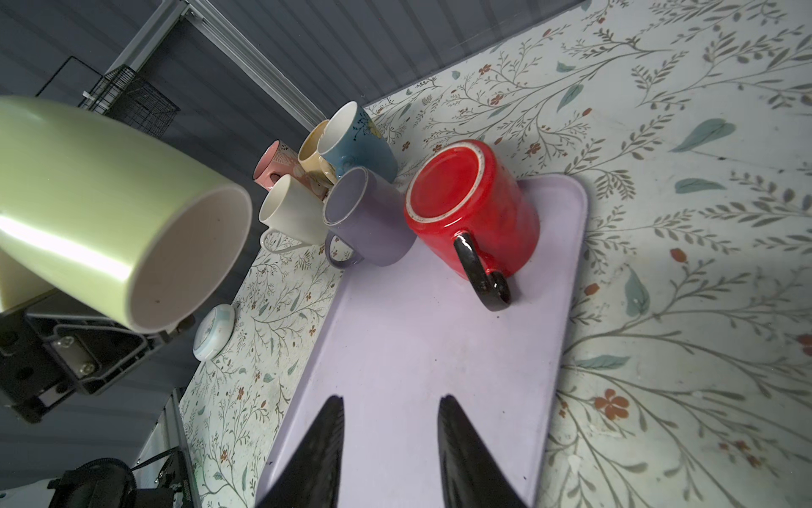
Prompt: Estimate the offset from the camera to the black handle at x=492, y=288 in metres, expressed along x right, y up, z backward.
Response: 0.071, -0.027, -0.200

